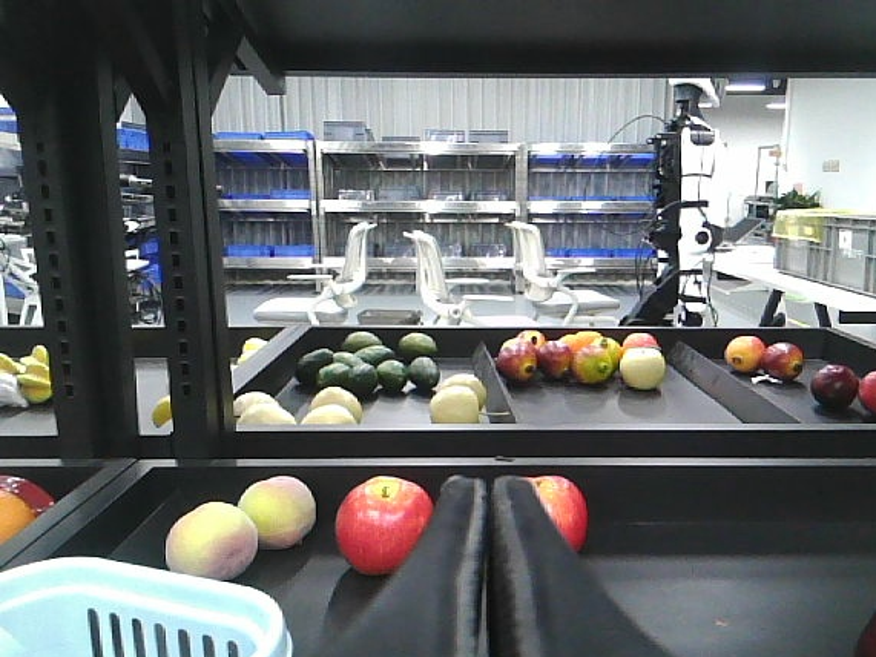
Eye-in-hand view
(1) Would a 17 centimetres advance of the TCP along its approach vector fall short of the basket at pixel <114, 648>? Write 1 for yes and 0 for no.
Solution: 1
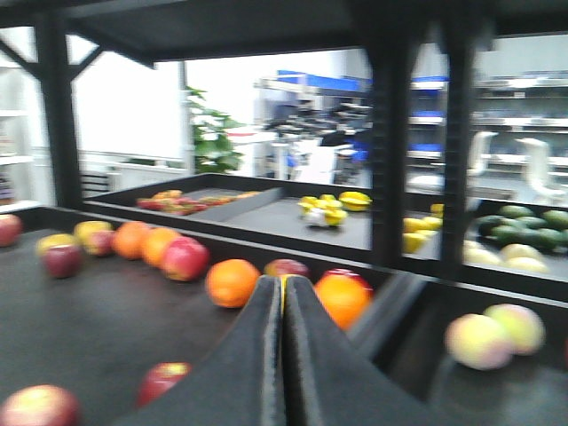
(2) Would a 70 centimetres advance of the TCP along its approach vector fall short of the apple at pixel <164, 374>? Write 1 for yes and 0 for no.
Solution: 0
